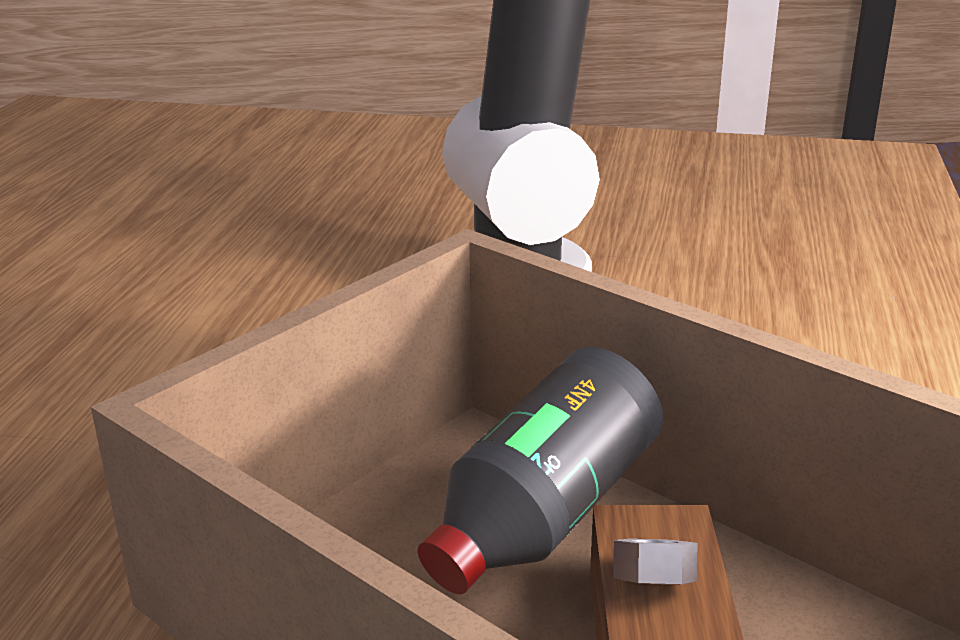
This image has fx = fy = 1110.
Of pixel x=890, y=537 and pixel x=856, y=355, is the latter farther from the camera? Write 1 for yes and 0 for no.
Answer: 1
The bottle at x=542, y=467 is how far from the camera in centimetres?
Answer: 51.6
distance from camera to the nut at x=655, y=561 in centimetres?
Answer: 47.9
